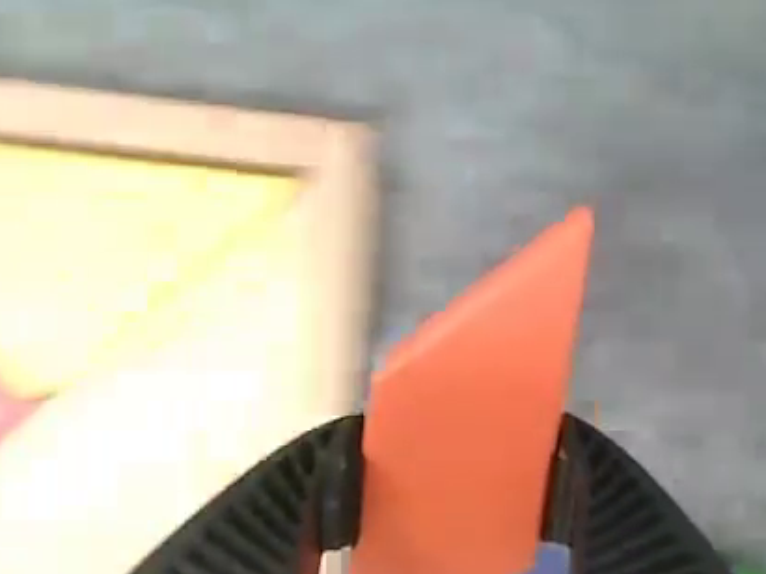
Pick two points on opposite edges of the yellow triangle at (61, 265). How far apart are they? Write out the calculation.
Actual size ~ 4.9 cm
Opposite edges: (46, 394), (75, 152)
Apparent size = sqrt((75 - 46)**2 + (394 - 152)**2) = 244 px
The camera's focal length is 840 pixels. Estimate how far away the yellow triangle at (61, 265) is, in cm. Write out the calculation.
Depth = focal length * actual size / apparent size = 840 * 4.9 / 244 = 16.9 cm
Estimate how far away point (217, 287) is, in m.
0.168
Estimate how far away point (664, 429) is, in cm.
18.0
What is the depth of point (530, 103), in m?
0.167
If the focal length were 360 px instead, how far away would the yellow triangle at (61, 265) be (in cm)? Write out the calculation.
Depth = focal length * actual size / apparent size = 360 * 4.9 / 244 = 7.2 cm
